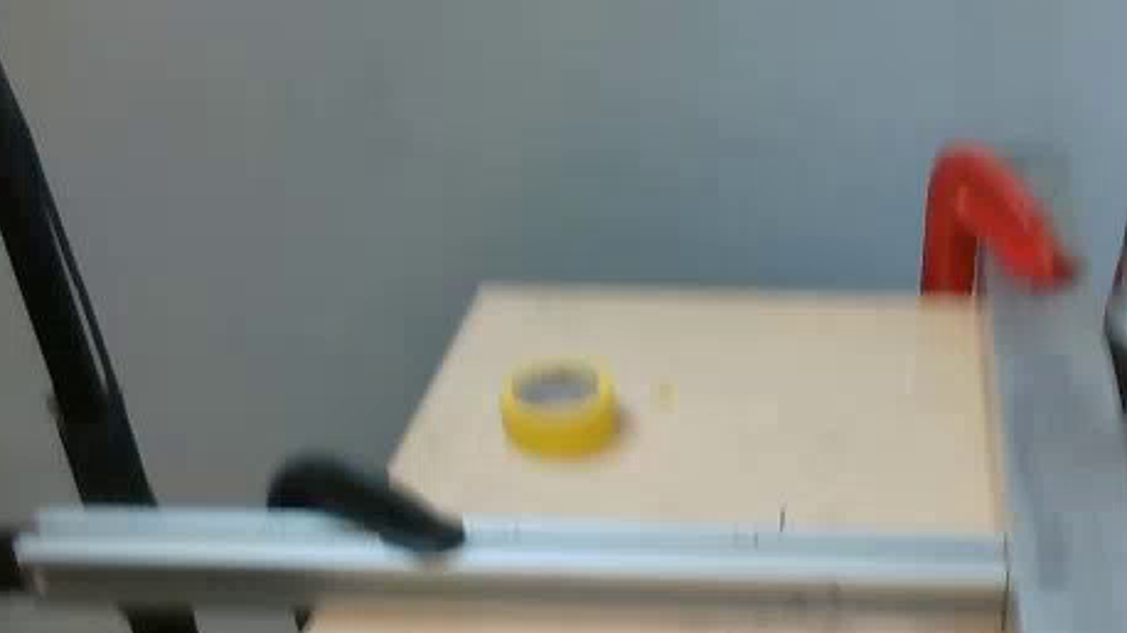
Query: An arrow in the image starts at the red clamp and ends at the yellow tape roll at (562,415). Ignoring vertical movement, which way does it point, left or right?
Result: left
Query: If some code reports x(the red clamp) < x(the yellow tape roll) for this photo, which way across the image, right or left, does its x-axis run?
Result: left
